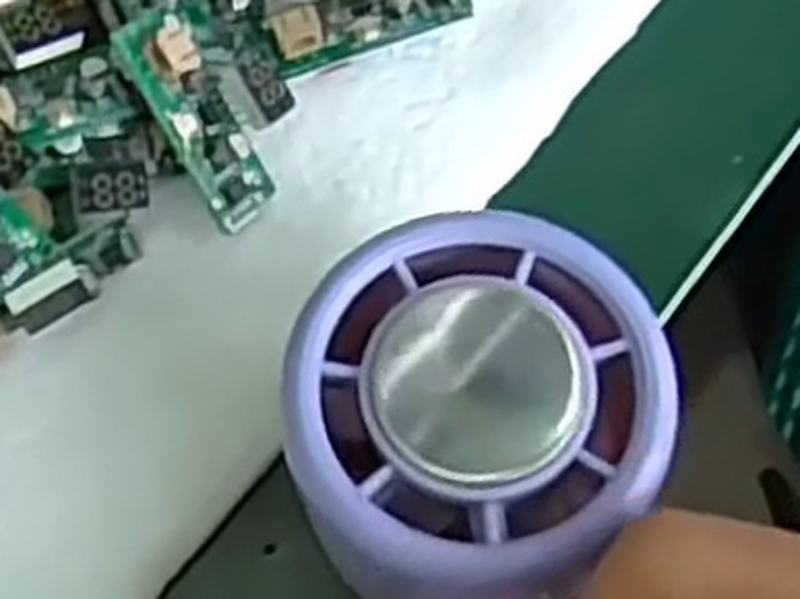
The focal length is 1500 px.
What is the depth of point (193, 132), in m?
0.254
